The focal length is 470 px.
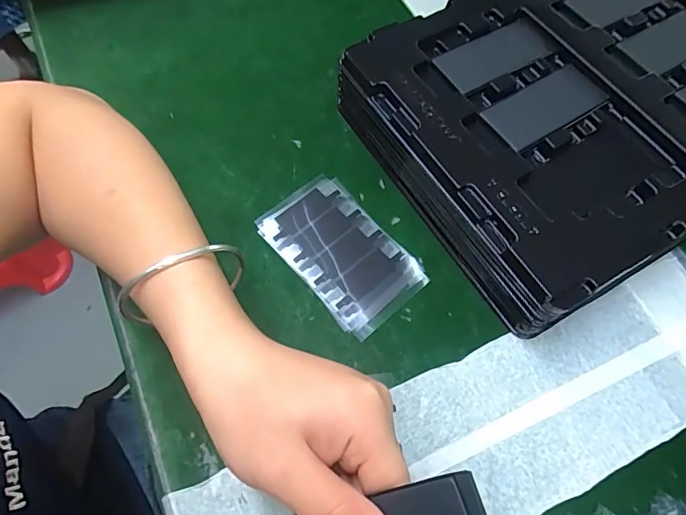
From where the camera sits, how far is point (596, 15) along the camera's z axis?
13.35 inches

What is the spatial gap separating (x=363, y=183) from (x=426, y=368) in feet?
0.44

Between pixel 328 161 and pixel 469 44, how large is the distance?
0.12 m

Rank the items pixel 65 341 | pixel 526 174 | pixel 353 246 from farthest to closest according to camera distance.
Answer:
1. pixel 65 341
2. pixel 353 246
3. pixel 526 174

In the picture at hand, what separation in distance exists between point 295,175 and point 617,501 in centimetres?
27.3

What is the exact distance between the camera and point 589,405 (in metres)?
0.27

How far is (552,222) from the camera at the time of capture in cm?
25.6

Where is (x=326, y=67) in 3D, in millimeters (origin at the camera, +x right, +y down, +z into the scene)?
(-13, -154, 383)

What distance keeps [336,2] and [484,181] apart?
0.26 metres

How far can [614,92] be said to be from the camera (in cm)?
30.5

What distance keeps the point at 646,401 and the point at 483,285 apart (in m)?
0.11

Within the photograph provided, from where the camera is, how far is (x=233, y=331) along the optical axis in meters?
0.21

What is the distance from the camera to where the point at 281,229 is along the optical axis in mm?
319

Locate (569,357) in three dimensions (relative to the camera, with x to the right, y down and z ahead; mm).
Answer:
(135, 60, 282)

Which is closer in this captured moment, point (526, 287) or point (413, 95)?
point (526, 287)

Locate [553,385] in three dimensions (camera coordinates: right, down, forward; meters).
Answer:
(0.123, 0.075, 0.275)

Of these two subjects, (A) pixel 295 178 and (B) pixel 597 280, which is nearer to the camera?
(B) pixel 597 280

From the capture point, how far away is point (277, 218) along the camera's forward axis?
0.32 meters

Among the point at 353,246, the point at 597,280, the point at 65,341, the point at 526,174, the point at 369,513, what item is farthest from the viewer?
the point at 65,341

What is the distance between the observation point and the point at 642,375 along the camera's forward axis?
27.7cm

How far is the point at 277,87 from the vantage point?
0.37 m

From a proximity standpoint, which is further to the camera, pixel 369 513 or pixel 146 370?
pixel 146 370
